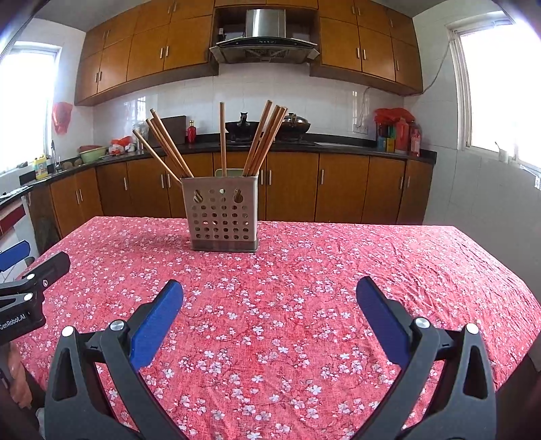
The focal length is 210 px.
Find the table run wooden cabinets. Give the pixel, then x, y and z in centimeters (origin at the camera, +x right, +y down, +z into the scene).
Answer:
[290, 186], at (15.1, -24.6, 152.5)

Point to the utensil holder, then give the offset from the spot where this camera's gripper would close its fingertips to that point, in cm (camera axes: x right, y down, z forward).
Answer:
[221,216], offset (-8.6, -4.2, 23.3)

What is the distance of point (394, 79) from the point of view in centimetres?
135.7

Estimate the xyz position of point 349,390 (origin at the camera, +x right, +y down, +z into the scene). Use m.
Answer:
(0.079, 0.170, 0.145)

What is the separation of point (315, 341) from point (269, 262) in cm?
17.6

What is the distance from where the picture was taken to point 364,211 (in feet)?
5.335

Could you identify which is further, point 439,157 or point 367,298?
point 439,157

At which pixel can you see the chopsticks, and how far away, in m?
(264, 138), 0.288 m

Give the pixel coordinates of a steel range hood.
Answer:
(265, 37)

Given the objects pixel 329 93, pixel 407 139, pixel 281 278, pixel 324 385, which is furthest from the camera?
pixel 329 93

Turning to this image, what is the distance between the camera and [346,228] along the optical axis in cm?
49.8

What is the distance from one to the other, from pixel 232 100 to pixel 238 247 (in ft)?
6.051

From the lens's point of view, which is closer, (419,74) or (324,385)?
(324,385)

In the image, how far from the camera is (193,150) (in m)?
1.382

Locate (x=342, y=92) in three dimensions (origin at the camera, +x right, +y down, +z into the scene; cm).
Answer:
(73.2, -129.3, 175.1)

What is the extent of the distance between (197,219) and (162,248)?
111 millimetres

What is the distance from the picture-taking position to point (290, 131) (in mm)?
1580

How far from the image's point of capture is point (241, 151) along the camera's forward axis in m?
1.405

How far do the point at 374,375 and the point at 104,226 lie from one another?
26.45 inches

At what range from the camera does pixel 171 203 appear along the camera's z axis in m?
1.523

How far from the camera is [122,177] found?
1.406 m
